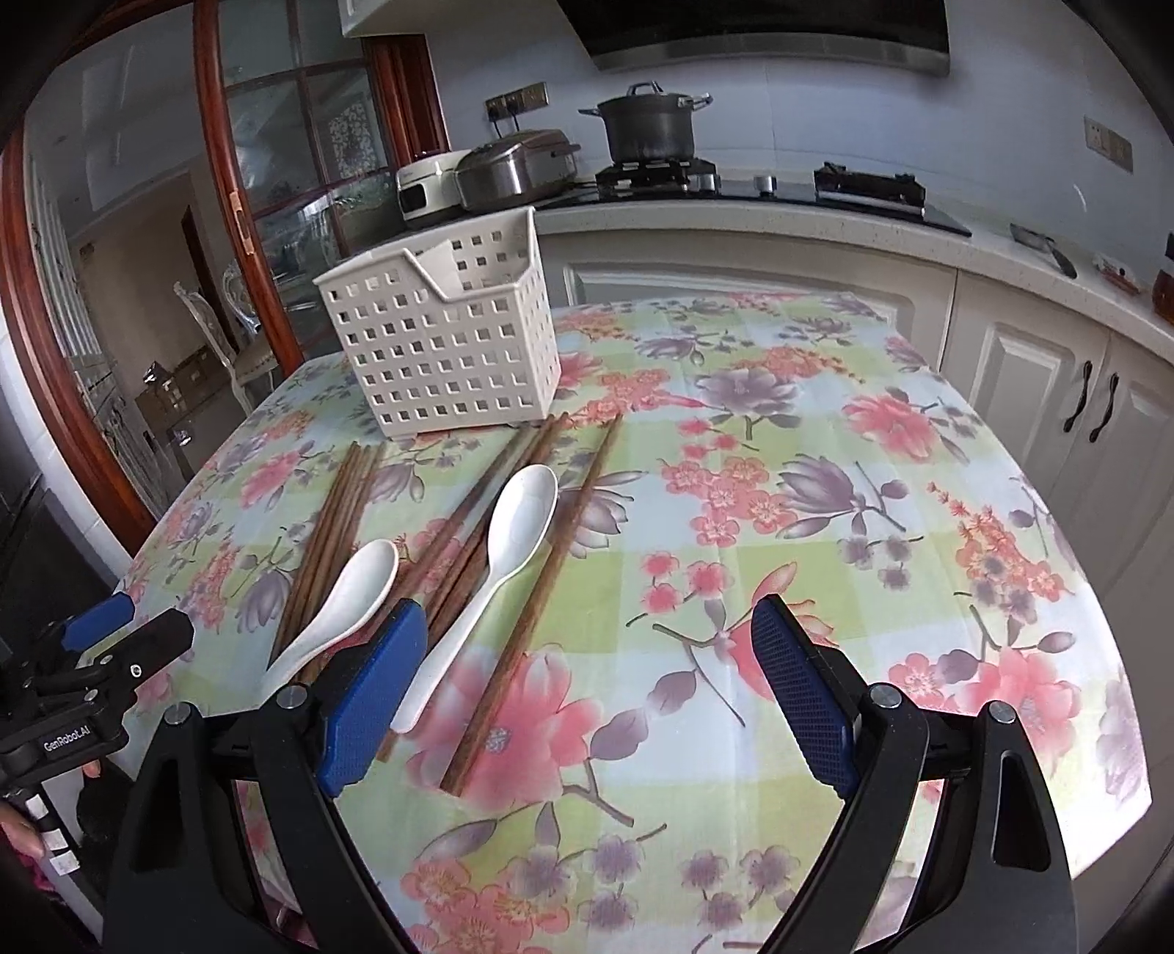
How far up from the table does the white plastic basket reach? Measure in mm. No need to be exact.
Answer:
144 mm
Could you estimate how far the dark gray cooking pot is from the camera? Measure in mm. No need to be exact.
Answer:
694 mm
